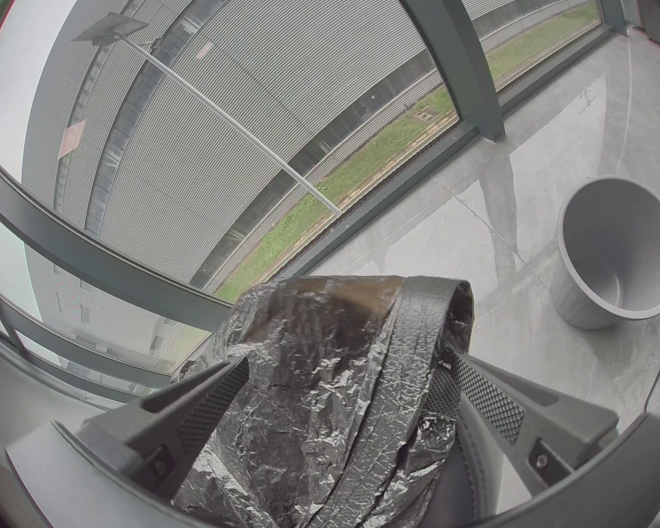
Prompt: How far from the camera would you say the spot at pixel (245, 280) is?
Response: That's 101.6 centimeters.

Prompt: How far from the camera would you say the spot at pixel (517, 272) is?
Response: That's 41.3 centimeters.

Prompt: How far from the camera would you say the spot at pixel (520, 371) is?
Response: That's 33.1 centimeters.

